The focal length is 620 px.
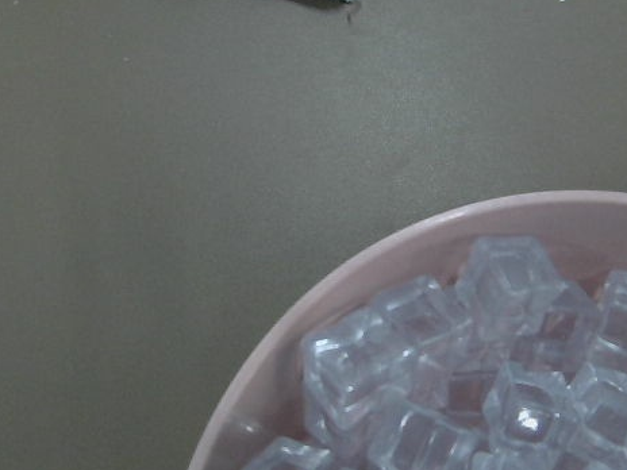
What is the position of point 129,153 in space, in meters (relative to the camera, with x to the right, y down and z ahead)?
(-0.088, -0.039, 0.309)

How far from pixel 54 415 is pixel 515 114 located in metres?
0.243

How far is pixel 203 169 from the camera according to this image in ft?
0.988

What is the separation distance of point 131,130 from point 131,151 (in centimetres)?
1.2

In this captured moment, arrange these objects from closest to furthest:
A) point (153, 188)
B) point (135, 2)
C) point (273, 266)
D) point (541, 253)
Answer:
point (541, 253) < point (273, 266) < point (153, 188) < point (135, 2)

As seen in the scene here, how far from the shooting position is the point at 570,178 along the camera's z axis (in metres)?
0.277

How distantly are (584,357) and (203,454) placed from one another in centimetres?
11.3

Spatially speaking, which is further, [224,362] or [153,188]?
[153,188]

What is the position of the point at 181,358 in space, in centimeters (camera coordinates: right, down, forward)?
(-5.5, 5.2, 26.6)

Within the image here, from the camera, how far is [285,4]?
33.5cm

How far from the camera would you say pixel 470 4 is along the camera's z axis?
0.321 metres

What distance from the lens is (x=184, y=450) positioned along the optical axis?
0.251 metres

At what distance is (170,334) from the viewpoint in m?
0.271

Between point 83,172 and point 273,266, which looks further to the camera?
point 83,172

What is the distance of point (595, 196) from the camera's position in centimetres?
16.5

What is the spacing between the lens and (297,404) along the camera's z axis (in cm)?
17.8

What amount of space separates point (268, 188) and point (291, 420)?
13.8 cm

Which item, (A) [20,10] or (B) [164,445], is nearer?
(B) [164,445]

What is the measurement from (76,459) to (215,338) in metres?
0.071

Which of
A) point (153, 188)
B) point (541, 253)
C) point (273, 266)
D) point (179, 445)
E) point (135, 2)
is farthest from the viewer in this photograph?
point (135, 2)

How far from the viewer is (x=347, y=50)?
1.045 feet

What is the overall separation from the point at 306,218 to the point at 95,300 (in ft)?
0.325

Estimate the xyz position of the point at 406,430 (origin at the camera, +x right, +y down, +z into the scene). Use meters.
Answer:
(0.027, 0.057, 0.179)
